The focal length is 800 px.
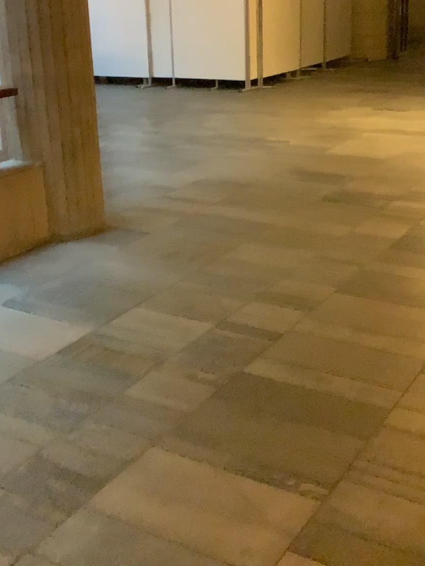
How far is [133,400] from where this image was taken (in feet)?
9.76

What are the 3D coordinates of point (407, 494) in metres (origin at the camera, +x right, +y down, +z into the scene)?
(0.56, 0.61, 2.39)

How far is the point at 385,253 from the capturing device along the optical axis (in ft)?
14.2

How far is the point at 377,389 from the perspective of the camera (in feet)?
9.78

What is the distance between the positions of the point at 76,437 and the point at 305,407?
800 mm

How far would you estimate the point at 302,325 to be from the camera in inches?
139

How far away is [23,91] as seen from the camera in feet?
14.7

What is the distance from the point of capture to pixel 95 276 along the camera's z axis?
13.7ft

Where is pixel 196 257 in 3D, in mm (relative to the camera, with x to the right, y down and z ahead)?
(-85, -139, 4389)

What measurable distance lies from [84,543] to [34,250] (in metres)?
2.62

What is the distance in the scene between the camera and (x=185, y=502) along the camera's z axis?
94.1 inches

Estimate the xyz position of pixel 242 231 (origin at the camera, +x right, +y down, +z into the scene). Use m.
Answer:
(0.18, -0.31, 4.76)

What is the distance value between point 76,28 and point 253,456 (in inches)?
115

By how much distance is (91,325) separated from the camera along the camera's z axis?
3.62 metres

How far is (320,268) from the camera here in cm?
416
